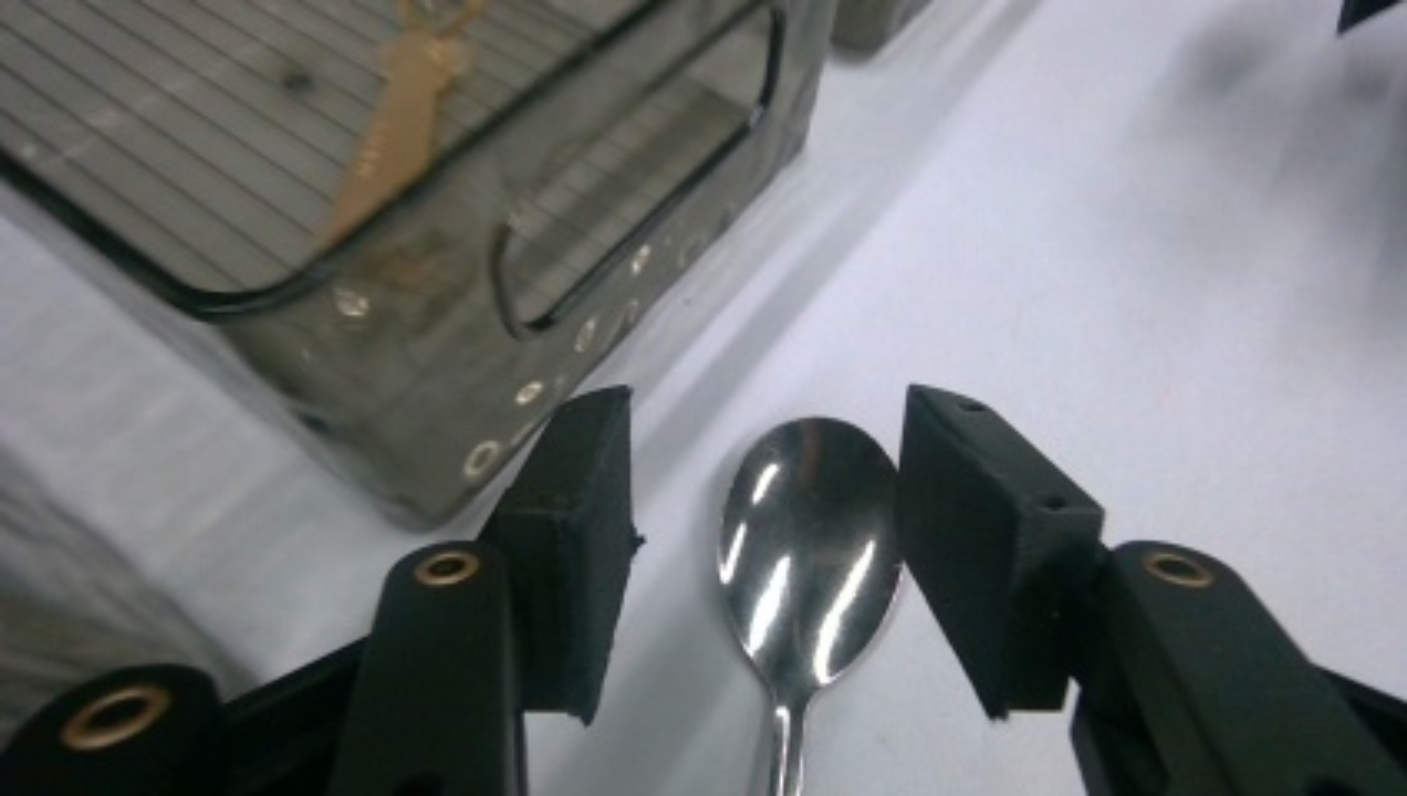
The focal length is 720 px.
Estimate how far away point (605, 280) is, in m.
0.143
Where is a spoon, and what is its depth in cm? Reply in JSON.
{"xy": [808, 545], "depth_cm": 13.6}
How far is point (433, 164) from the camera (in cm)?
8.9
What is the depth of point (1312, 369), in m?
0.180
